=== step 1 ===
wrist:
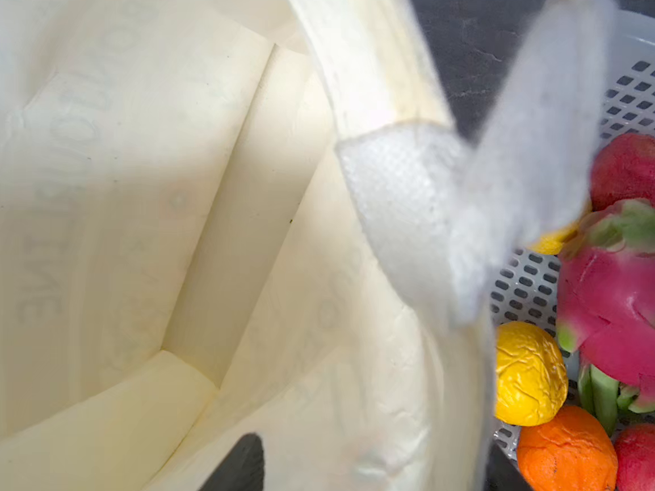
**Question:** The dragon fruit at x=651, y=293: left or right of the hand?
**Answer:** Right.

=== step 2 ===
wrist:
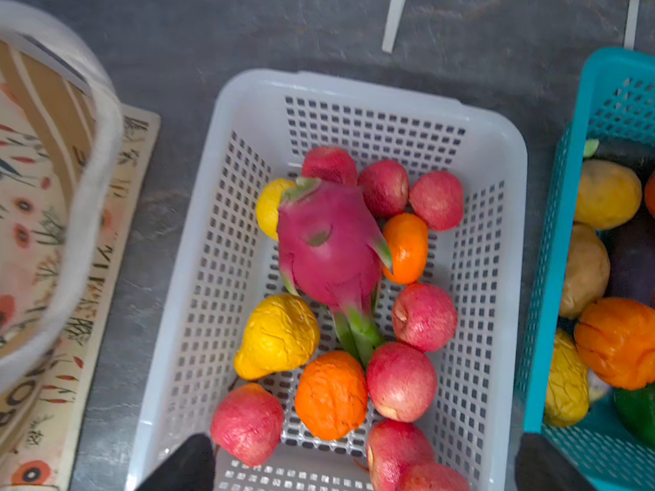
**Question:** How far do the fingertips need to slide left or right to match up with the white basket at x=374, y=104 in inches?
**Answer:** Right by 0.5 inches.

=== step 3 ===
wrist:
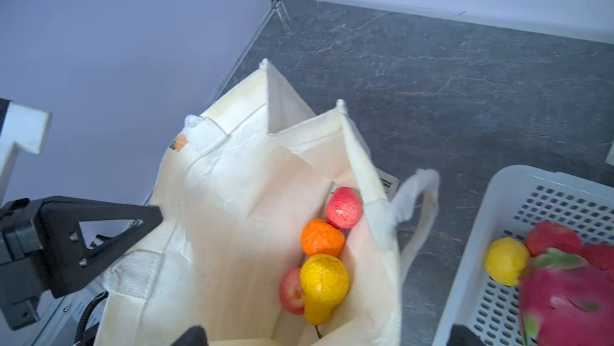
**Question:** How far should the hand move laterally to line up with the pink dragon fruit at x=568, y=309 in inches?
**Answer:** Right by 9.4 inches.

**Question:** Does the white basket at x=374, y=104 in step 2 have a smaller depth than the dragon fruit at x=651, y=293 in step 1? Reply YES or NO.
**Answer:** NO.

